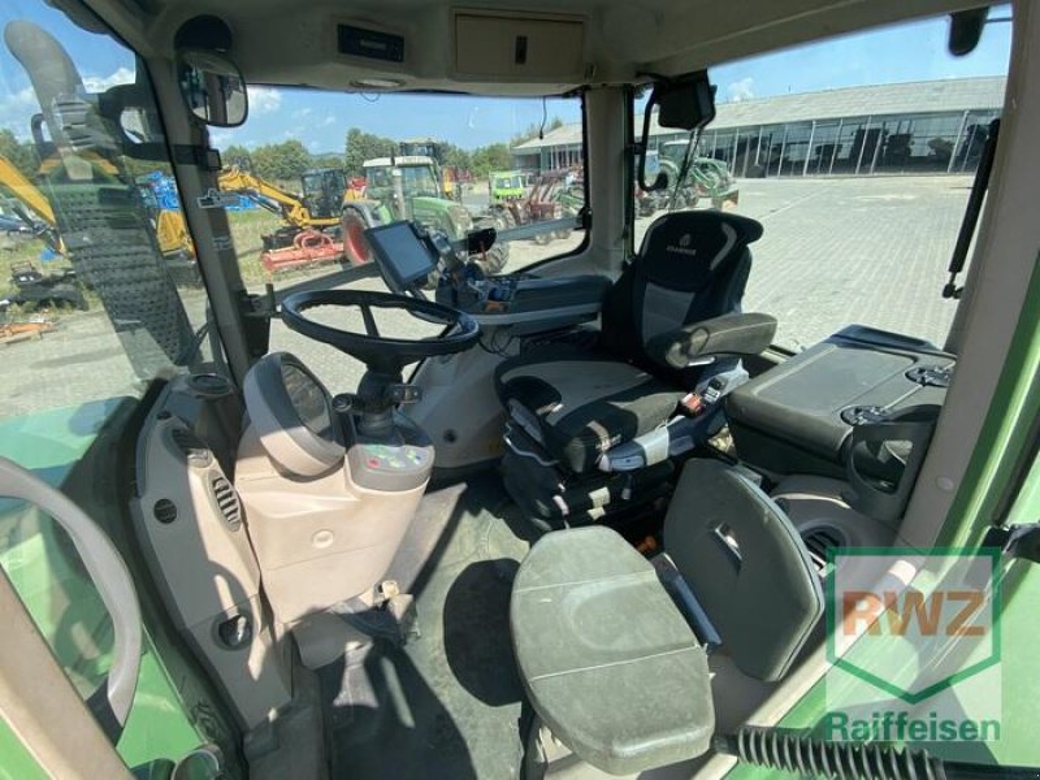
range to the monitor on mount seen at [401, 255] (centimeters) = 177.6
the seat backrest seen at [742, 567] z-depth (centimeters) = 97.6
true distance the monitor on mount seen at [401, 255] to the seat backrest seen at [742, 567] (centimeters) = 128.1
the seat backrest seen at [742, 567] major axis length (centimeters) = 37.3
